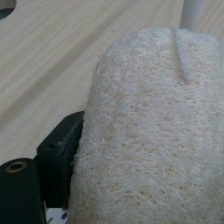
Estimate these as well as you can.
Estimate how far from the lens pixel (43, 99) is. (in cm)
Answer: Roughly 16.3 cm.
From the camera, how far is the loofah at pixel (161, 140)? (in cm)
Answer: It's 5.0 cm away.
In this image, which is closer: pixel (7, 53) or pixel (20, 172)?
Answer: Pixel (20, 172).
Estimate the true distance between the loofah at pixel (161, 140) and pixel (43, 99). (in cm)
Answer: 13.1 cm
